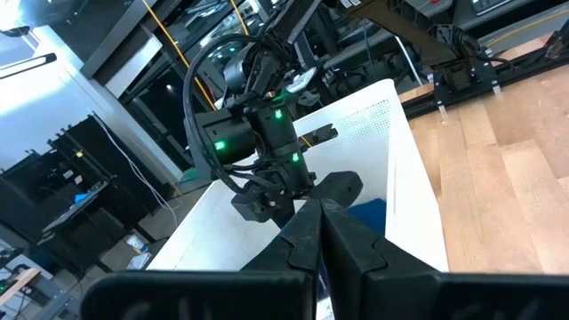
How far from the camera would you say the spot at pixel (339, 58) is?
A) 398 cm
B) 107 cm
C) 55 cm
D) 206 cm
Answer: B
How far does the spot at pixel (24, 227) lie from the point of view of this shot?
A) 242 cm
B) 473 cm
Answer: A
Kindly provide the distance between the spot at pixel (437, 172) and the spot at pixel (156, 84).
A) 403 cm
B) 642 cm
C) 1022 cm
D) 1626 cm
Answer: A
